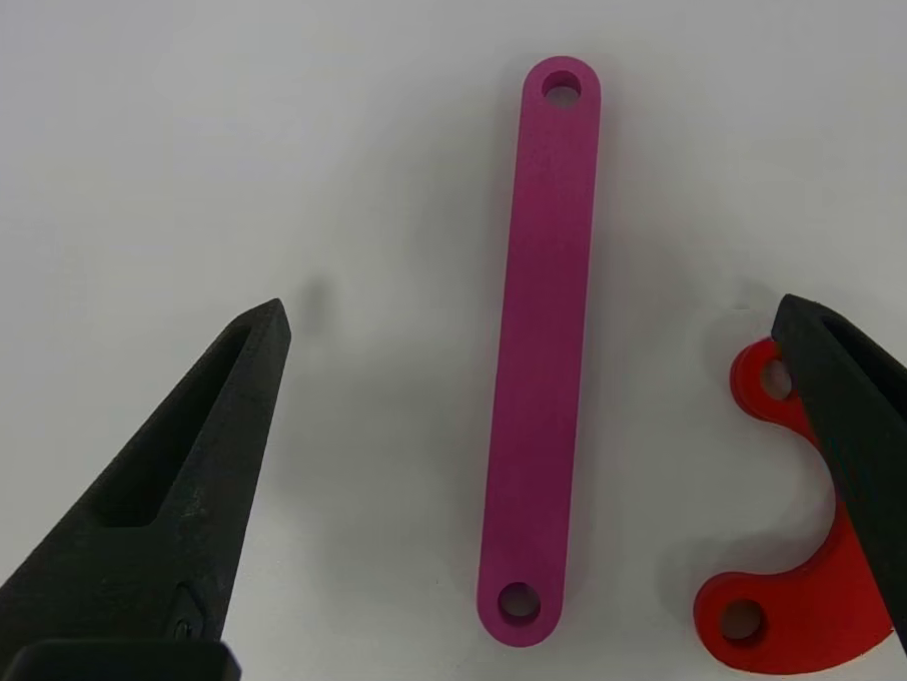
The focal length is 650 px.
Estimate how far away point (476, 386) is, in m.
0.149
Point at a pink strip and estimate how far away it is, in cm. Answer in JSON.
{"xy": [549, 245], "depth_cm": 14.4}
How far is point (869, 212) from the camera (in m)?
0.148
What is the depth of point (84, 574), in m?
0.070
